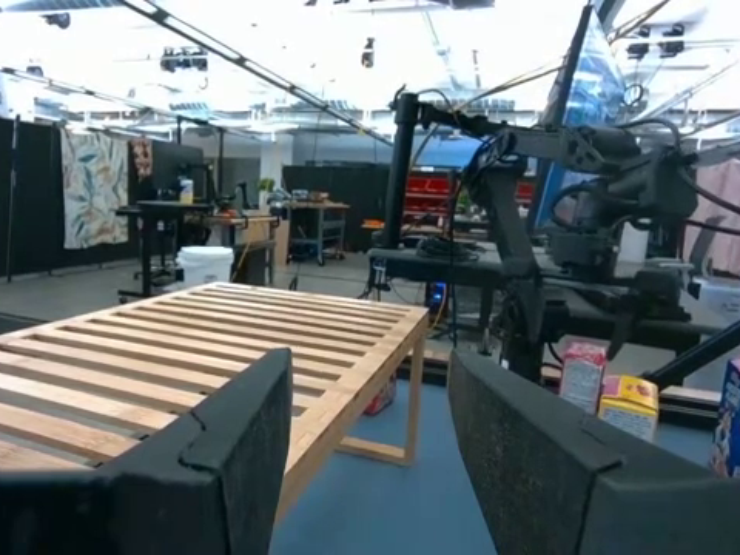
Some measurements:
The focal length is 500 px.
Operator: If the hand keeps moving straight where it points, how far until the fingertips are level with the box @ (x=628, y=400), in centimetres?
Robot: 25.4 centimetres
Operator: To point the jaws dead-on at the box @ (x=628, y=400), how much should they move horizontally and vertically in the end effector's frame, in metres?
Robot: right: 0.237 metres / down: 0.175 metres
